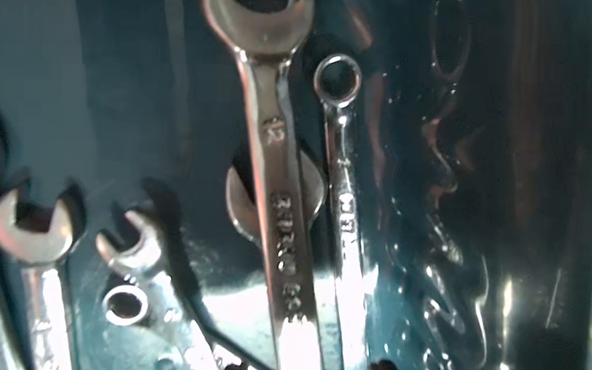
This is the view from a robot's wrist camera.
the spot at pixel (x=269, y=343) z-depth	12.7 cm.
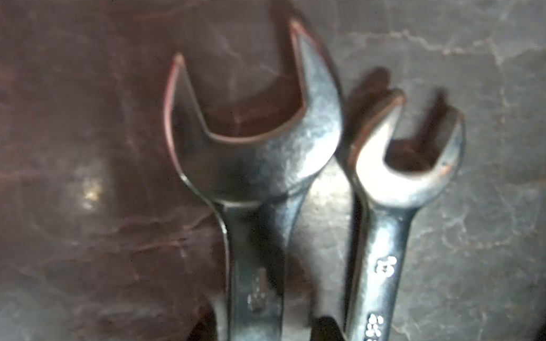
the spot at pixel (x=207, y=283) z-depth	9.2 cm.
